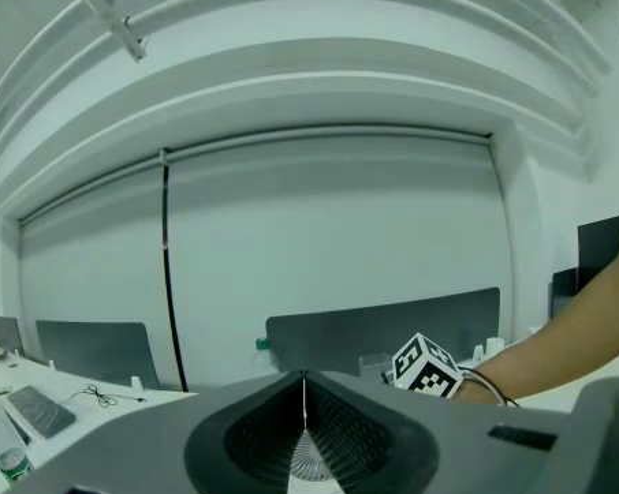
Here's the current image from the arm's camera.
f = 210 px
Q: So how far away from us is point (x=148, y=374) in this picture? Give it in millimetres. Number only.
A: 493
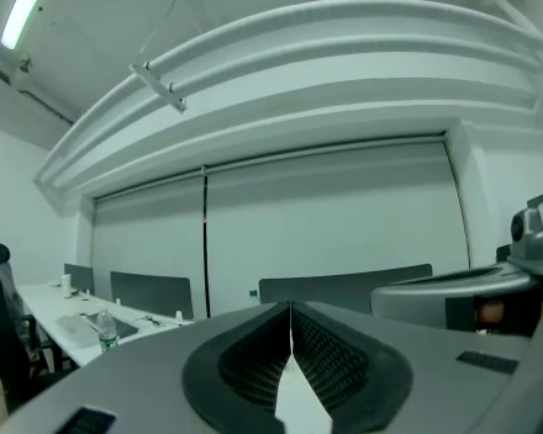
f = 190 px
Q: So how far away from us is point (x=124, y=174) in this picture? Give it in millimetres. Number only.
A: 1457
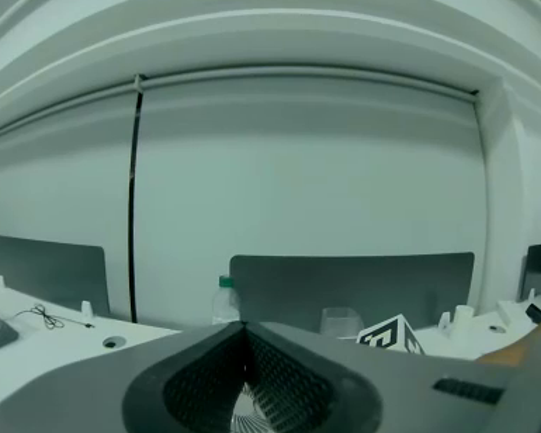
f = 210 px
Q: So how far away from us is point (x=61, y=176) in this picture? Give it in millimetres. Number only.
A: 824
